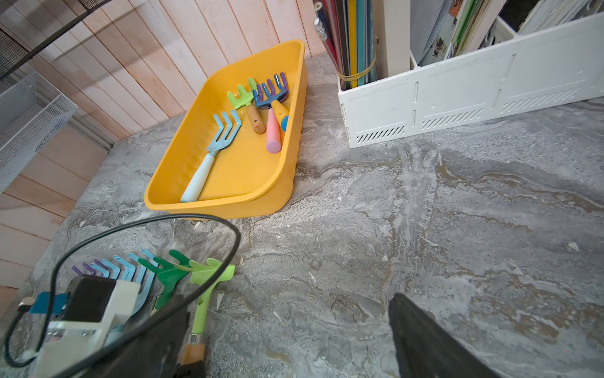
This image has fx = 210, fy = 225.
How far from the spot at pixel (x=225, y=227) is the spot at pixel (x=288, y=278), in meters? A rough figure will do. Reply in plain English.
The estimated distance from the spot at pixel (x=225, y=227) to the spot at pixel (x=288, y=278) is 0.14 meters.
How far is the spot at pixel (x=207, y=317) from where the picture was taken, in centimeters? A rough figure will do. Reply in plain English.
In this image, the depth of the spot at pixel (x=207, y=317) is roughly 27 centimeters.
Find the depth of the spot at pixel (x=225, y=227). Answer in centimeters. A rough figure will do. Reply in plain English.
The spot at pixel (x=225, y=227) appears at a camera distance of 34 centimeters.
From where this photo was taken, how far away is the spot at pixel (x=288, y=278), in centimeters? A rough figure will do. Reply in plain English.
Relative to the camera, the spot at pixel (x=288, y=278) sits at a depth of 25 centimeters.
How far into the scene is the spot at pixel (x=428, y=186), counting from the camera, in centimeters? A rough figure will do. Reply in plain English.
The spot at pixel (x=428, y=186) is at a depth of 25 centimeters.
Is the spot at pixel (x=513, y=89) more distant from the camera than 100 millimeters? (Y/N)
Y
